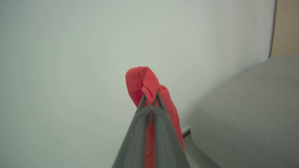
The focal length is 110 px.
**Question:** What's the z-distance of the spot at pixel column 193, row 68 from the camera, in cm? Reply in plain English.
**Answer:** I'd estimate 66 centimeters.

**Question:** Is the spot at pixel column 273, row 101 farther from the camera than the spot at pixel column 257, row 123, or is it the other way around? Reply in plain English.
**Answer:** The spot at pixel column 273, row 101 is further away.

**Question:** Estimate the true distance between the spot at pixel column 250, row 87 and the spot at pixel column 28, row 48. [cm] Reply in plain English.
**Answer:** Estimated: 91 centimeters.

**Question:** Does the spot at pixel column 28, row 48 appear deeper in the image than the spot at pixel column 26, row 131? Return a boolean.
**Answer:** false

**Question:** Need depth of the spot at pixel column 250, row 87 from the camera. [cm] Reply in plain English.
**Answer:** Roughly 56 centimeters.

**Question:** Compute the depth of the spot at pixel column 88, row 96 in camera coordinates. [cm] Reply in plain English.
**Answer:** About 43 centimeters.

